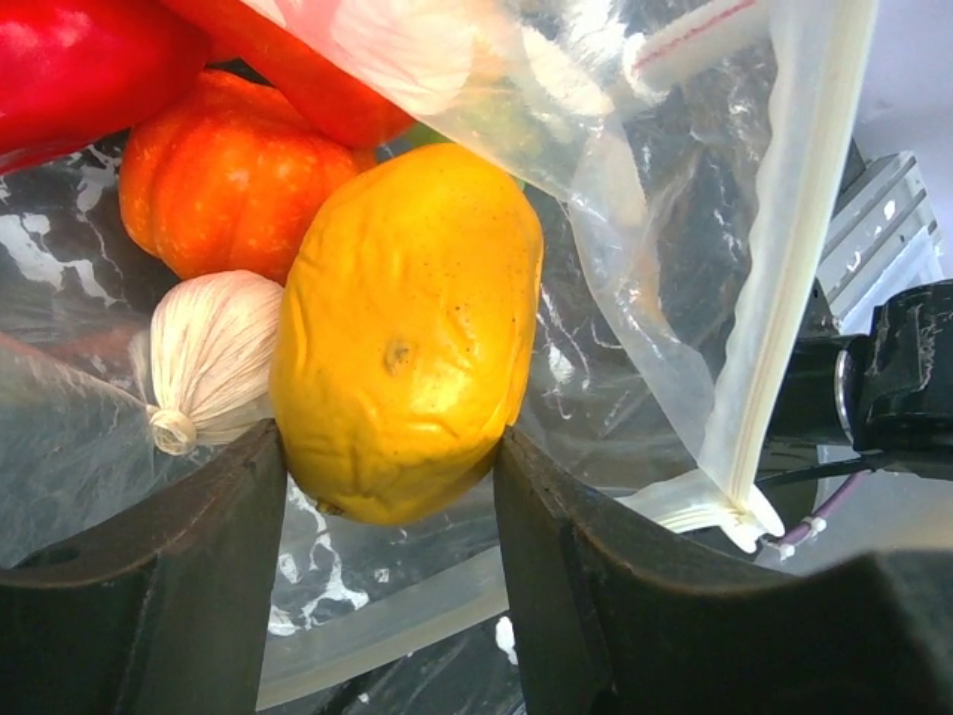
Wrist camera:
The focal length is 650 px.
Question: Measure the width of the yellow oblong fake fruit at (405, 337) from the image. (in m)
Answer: It's about 0.052 m across.

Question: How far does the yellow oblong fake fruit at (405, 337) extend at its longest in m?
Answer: 0.080 m or so.

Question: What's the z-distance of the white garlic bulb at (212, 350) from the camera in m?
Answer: 0.147 m or so.

